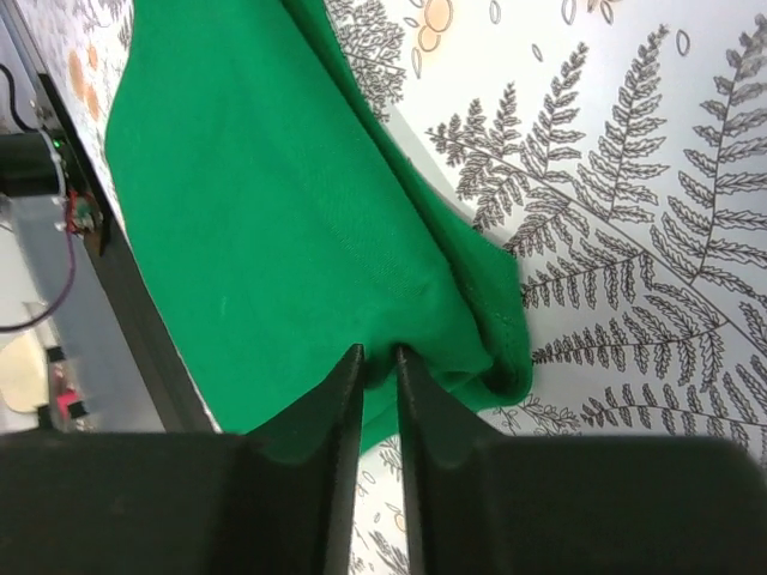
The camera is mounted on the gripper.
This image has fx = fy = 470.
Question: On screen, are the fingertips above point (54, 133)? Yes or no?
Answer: no

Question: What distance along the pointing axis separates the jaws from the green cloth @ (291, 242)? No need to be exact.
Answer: approx. 6 centimetres

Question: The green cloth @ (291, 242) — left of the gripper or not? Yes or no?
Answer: yes

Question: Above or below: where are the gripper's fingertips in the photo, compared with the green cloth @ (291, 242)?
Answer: below

